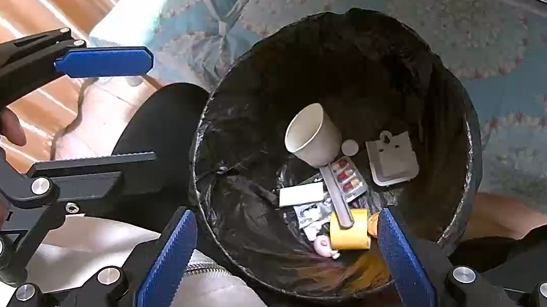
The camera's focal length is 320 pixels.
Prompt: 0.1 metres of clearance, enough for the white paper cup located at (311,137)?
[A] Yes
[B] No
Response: A

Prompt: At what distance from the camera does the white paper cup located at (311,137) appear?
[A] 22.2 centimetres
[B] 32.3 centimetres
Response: B

